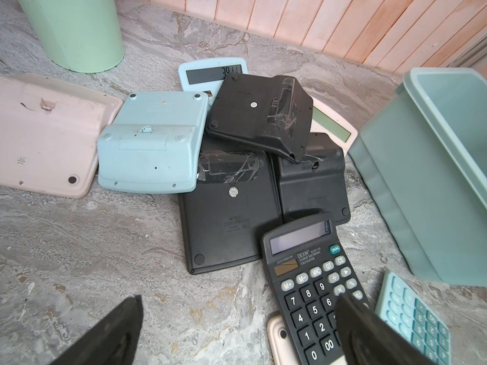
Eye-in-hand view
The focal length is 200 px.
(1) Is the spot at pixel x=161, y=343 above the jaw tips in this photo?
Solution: No
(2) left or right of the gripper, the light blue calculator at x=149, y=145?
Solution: Left
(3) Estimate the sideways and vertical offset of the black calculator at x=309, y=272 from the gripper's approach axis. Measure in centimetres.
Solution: 8.6 cm to the right and 11.1 cm down
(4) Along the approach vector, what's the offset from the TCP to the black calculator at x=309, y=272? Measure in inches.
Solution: Approximately 4.5 in
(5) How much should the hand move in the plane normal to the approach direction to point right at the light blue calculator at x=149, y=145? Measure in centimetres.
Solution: 9.8 cm to the left and 2.5 cm up
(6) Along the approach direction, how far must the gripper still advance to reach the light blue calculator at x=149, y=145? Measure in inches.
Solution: Approximately 6.2 in
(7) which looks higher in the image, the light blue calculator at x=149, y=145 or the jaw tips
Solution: The light blue calculator at x=149, y=145
